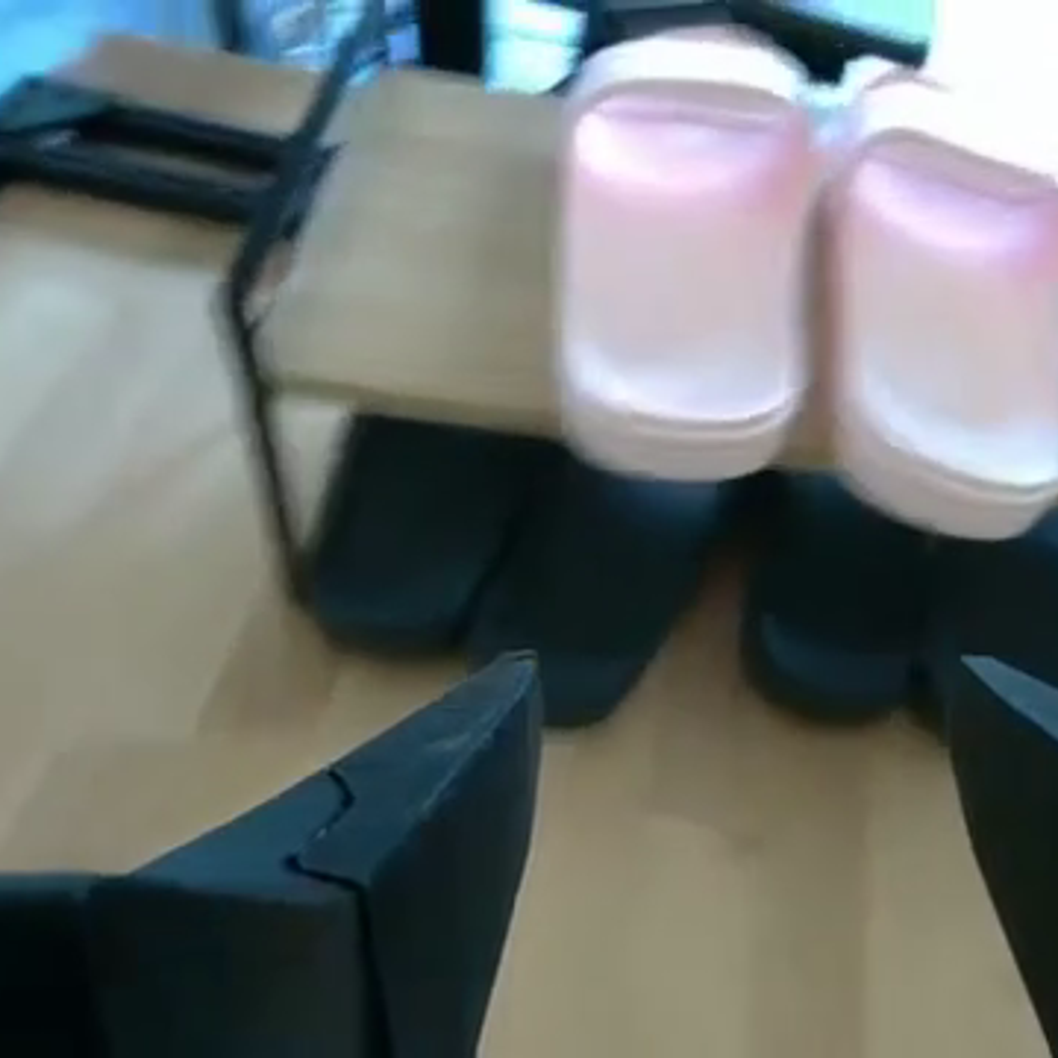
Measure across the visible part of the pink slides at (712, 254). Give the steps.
Physical span ≈ 8.9 cm
Endpoints: (558, 248), (802, 258)
Span in pixels = √((802 − 558)² + (258 − 248)²) = 244 px
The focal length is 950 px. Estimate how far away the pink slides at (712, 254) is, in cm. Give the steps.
Distance = focal length × physical span ÷ span in pixels = 950 × 8.9 ÷ 244 = 34.7 cm
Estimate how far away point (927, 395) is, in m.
0.316
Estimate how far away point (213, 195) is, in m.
0.562
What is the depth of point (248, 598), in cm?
42.4
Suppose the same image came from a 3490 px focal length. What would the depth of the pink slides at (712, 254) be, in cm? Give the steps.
Distance = focal length × physical span ÷ span in pixels = 3490 × 8.9 ÷ 244 = 127.3 cm
